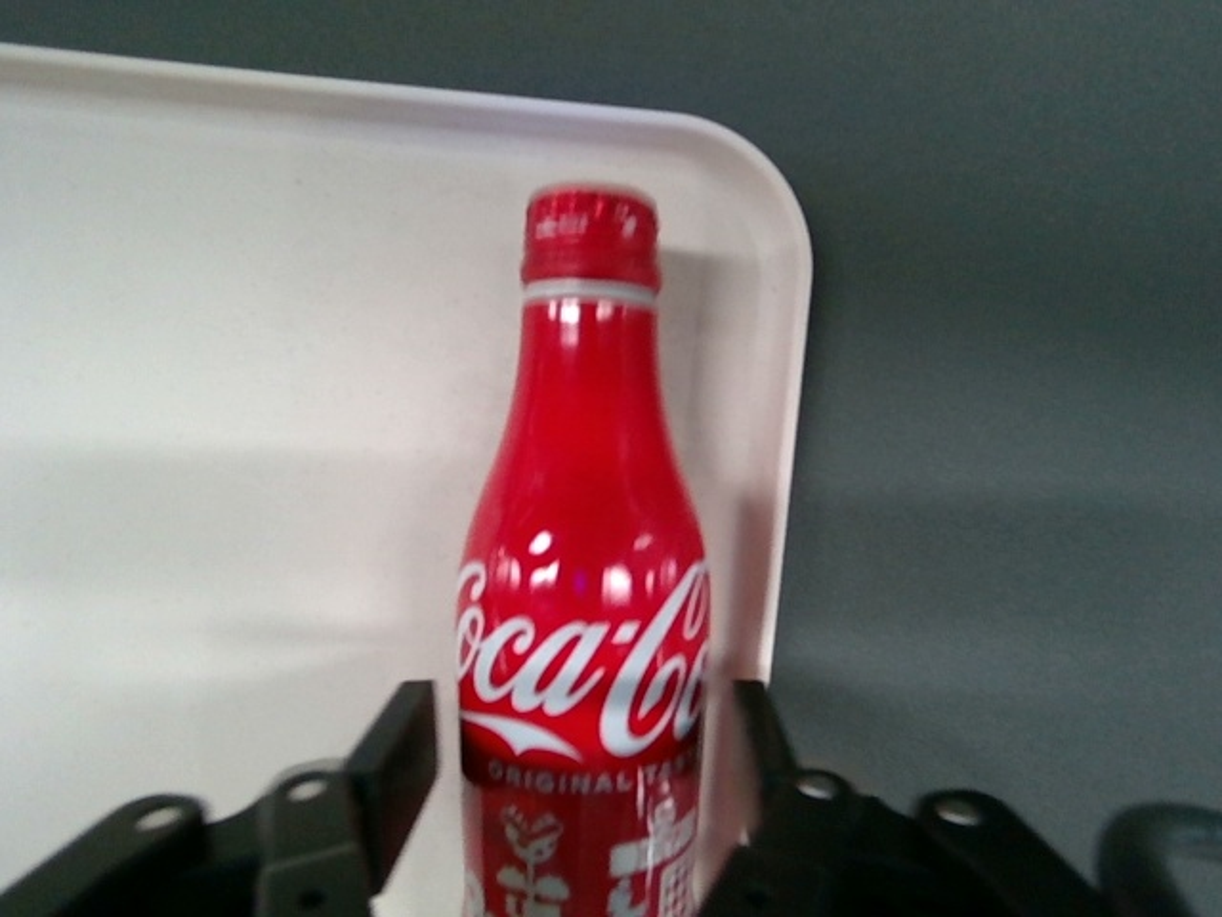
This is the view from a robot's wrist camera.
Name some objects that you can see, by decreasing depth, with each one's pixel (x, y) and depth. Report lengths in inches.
- white plastic tray: [258, 331], 7.1 in
- red Coca-Cola bottle: [583, 610], 5.1 in

